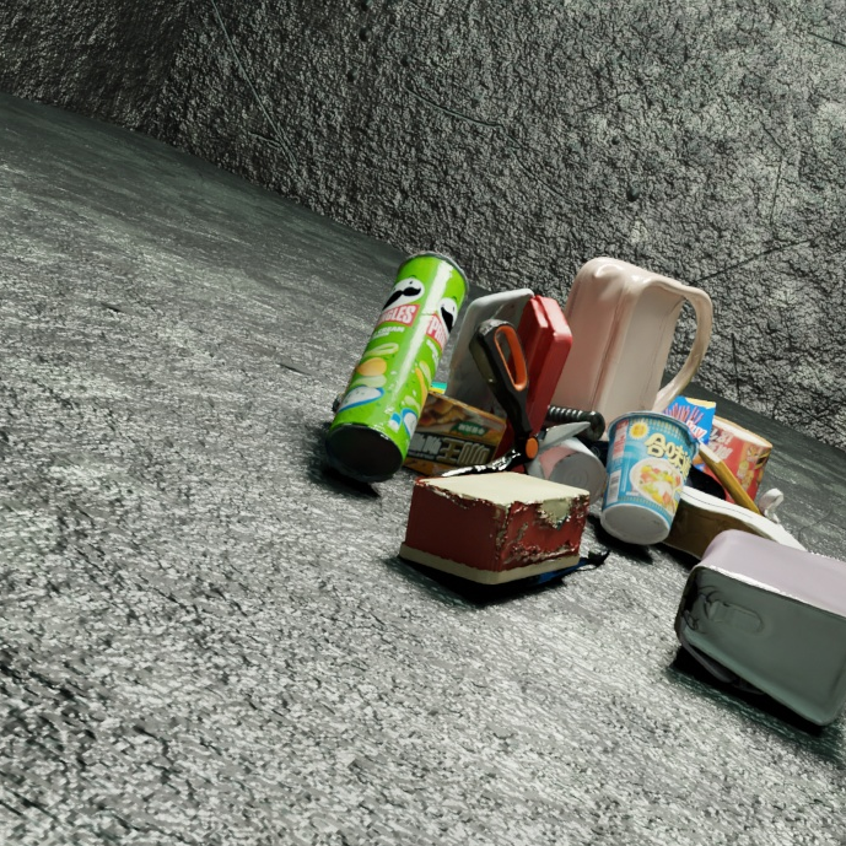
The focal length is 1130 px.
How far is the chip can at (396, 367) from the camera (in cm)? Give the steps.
Opposite edges: (435, 253), (352, 479)
True size across the view: about 21.7 cm
Apparent size = sqrt((435 - 352)^2 + (479 - 253)^2) = 241 px
Distance = focal length * true size / apparent size = 1130 * 21.7 / 241 = 101.7 cm
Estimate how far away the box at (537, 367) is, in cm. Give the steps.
Opposite edges: (524, 303), (518, 448)
True size across the view: about 14.3 cm
Apparent size = sqrt((524 - 518)^2 + (448 - 303)^2) = 145 px
Distance = focal length * true size / apparent size = 1130 * 14.3 / 145 = 111.4 cm
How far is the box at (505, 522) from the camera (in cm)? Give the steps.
Opposite edges: (408, 512), (581, 544)
True size across the view: about 13.8 cm
Apparent size = sqrt((581 - 408)^2 + (544 - 512)^2) = 176 px
Distance = focal length * true size / apparent size = 1130 * 13.8 / 176 = 88.6 cm
